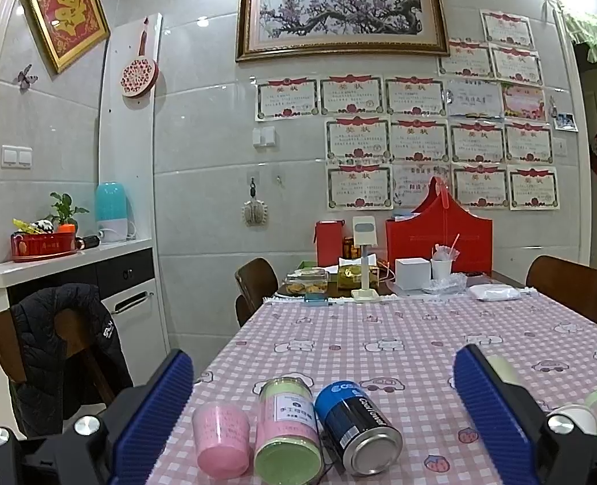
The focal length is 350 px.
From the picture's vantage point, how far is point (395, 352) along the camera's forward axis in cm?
62.4

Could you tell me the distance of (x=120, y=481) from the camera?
61 mm

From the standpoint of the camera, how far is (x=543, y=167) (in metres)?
1.346

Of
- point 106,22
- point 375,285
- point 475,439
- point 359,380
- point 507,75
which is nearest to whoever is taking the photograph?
point 475,439

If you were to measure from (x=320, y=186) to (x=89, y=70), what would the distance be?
1380 mm

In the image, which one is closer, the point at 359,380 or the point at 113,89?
the point at 359,380

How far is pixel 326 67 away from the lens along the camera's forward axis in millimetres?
1454

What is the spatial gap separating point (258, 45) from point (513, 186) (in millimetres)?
1347

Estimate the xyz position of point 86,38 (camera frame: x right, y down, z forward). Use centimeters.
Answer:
(-112.9, -107.4, 138.1)

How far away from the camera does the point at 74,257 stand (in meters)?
1.088

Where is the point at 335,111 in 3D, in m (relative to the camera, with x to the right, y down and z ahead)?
(0.157, -0.573, 1.469)

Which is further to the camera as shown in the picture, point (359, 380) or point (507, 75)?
point (507, 75)

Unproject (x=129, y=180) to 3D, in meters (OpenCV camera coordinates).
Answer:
(-0.845, -0.311, 1.613)

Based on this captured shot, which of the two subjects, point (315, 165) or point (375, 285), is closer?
point (375, 285)

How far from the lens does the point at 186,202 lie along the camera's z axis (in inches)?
63.27

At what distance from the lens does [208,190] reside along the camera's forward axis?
158.6 cm

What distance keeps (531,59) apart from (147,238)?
2097 millimetres

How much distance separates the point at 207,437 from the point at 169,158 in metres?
1.517

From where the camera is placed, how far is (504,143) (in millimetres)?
1368

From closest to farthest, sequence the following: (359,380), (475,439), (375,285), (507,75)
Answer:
(475,439)
(359,380)
(375,285)
(507,75)

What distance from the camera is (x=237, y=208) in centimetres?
157.3

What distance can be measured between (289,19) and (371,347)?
149.5cm

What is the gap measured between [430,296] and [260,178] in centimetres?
91.1
